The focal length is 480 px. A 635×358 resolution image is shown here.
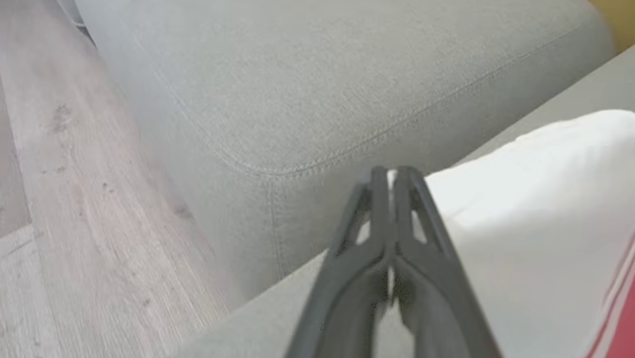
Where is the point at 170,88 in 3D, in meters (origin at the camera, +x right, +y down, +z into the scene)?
(-0.177, -0.111, 0.611)

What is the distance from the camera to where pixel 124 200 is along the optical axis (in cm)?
100.3

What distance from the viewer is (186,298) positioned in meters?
0.80

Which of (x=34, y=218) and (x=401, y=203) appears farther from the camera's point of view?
(x=34, y=218)

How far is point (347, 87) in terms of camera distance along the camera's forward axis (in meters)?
0.50

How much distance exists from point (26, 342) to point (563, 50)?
87.0 cm

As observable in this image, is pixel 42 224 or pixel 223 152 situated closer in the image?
pixel 223 152

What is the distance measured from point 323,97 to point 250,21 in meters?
0.22

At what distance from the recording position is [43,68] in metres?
1.54

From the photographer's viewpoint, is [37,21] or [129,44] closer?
[129,44]

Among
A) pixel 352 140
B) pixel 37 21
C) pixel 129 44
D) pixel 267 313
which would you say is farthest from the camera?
pixel 37 21

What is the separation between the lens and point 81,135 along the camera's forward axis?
3.984 feet

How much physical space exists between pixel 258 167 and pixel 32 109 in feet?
3.74

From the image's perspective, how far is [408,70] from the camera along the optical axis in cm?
50.4

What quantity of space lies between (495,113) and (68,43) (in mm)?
1585

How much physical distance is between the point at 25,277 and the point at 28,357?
0.17 metres

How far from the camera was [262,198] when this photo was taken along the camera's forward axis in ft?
1.51

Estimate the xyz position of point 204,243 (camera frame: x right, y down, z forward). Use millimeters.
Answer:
(-190, 110, 876)

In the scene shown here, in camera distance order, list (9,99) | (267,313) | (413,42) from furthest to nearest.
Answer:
1. (9,99)
2. (413,42)
3. (267,313)

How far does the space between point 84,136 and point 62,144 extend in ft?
0.16

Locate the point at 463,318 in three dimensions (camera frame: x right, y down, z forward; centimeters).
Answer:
(2.1, 2.0, 6.7)

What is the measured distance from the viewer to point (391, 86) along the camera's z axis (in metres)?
0.49

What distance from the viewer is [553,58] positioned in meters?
0.54
